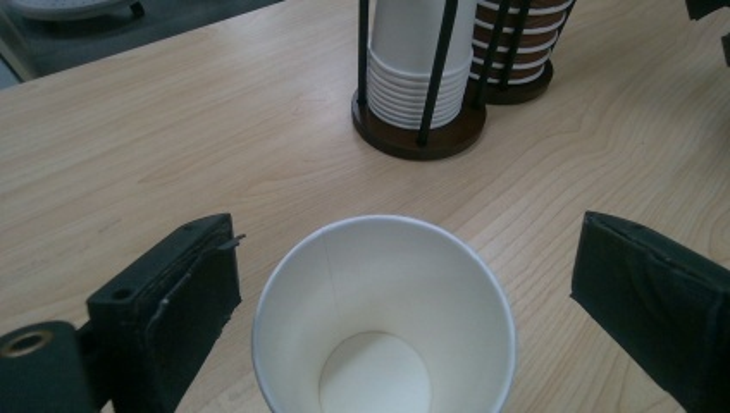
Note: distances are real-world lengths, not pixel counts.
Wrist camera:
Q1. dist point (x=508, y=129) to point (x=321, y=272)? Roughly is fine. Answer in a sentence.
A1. The estimated distance from point (x=321, y=272) to point (x=508, y=129) is 22 cm.

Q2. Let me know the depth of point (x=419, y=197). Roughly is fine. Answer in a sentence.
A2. The range from the camera to point (x=419, y=197) is 25 cm.

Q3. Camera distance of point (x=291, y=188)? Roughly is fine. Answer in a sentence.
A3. The distance between the lens and point (x=291, y=188) is 26 cm.

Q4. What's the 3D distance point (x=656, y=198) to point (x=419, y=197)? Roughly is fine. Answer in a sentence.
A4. The Euclidean distance from point (x=656, y=198) to point (x=419, y=197) measures 17 cm.

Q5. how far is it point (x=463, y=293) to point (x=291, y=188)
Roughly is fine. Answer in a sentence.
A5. The Euclidean distance from point (x=463, y=293) to point (x=291, y=188) measures 16 cm.

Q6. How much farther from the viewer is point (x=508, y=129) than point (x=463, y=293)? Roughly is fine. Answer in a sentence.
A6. Point (x=508, y=129) is farther from the camera than point (x=463, y=293) by 16 cm.

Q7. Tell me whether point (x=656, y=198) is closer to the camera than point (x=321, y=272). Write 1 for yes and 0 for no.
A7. 0

